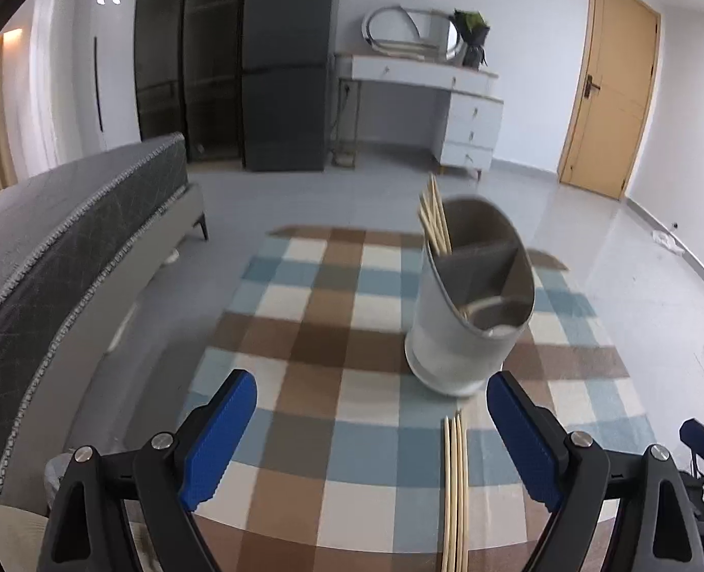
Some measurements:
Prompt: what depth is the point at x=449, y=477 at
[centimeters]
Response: About 23.7 centimeters

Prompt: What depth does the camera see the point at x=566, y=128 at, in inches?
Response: About 74.1 inches

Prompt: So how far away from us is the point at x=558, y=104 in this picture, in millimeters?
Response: About 1758 millimeters

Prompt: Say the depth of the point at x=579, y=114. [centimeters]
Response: About 176.5 centimeters

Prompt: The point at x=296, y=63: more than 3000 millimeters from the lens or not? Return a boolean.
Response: False

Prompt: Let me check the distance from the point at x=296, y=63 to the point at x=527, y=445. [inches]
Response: About 70.2 inches

